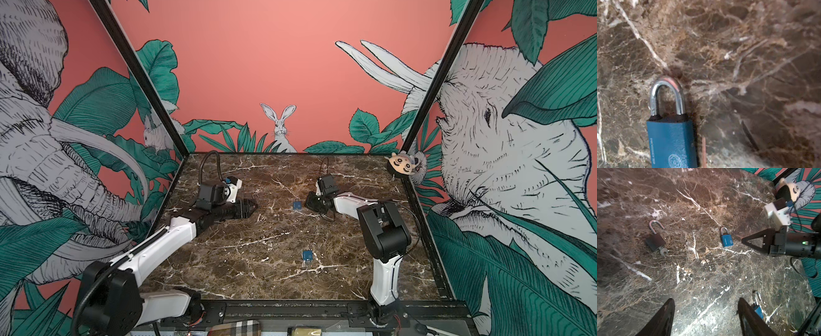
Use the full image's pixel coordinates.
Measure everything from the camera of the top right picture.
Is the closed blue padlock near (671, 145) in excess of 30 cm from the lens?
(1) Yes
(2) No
2

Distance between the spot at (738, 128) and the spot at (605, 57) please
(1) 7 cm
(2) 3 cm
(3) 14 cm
3

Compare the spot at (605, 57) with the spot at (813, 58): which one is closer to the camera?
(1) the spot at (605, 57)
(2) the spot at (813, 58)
2

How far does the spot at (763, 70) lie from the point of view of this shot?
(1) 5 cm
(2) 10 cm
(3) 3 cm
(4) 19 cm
2

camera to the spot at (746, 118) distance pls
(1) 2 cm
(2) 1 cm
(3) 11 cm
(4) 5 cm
3

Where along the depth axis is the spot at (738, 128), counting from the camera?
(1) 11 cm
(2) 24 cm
1

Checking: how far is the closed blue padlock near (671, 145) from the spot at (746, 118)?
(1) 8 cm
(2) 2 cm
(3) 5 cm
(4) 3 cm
3

